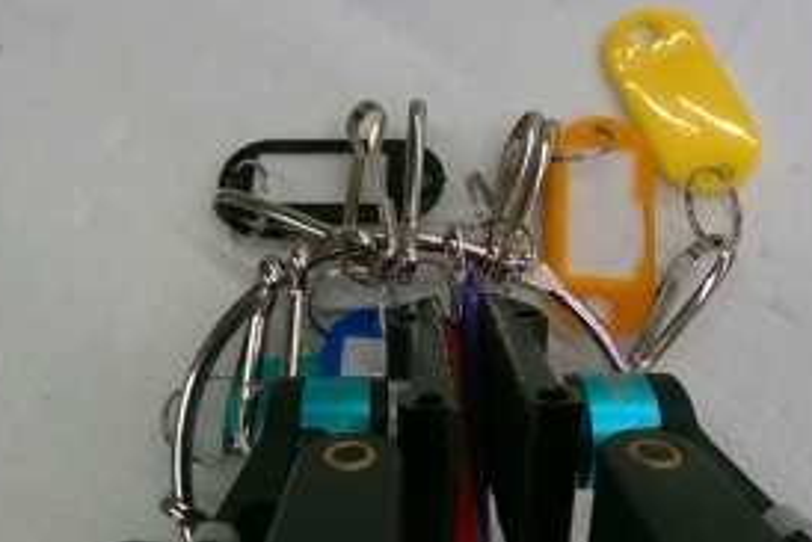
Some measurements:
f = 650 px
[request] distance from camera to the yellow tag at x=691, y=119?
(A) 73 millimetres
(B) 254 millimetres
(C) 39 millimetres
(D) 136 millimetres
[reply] D
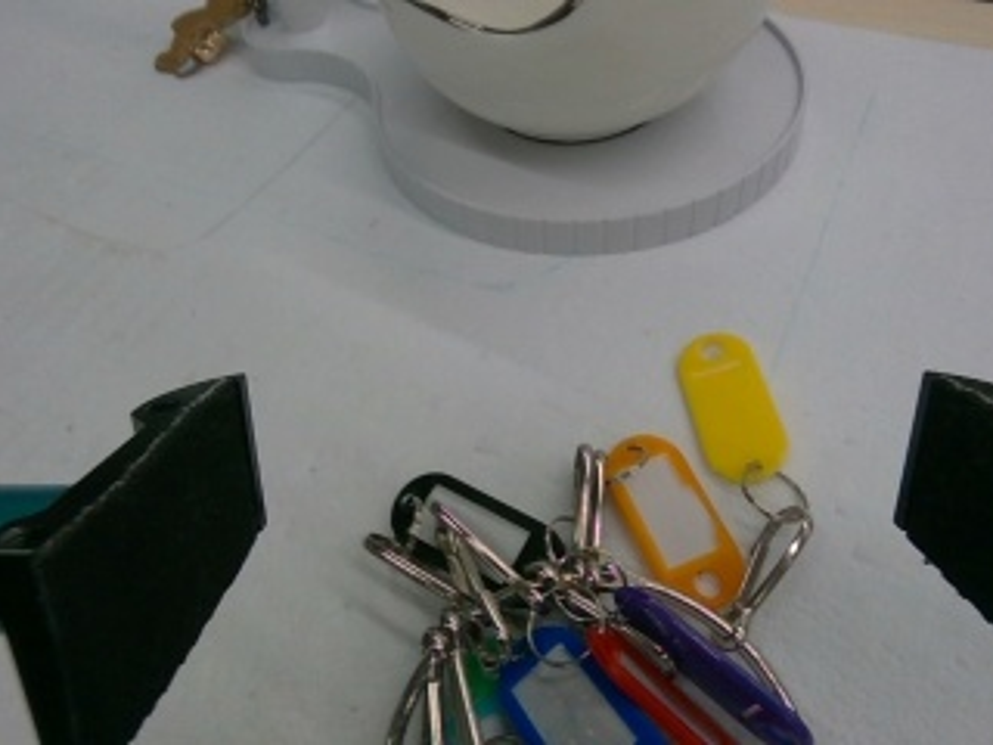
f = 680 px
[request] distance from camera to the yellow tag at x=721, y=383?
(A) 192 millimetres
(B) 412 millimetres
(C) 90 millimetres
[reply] A
